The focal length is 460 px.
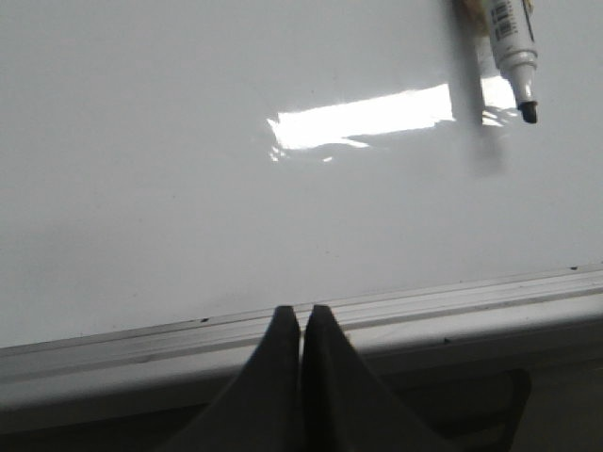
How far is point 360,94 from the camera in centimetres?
23.5

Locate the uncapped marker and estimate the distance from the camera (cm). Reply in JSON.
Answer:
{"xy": [509, 48], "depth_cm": 22.3}

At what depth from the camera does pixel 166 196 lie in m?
0.206

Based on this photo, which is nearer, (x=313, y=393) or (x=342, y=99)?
(x=313, y=393)

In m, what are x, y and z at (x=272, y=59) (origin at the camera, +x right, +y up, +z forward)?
(-0.015, 0.073, 0.232)

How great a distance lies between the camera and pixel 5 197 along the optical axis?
0.636ft

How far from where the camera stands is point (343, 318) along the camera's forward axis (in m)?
0.177

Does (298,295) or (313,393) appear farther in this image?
(298,295)

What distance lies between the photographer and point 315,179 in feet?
0.718

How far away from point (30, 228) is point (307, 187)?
0.388 ft

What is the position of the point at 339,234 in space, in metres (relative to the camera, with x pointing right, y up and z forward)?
(0.017, -0.012, 0.211)

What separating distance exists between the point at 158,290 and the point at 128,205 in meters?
0.040

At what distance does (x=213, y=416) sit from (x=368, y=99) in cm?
19.3

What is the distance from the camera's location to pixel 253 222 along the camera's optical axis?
0.208 metres

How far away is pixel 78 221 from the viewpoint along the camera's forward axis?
0.198 meters

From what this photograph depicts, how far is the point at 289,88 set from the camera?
230 mm

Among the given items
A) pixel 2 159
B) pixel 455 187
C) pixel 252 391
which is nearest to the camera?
pixel 252 391
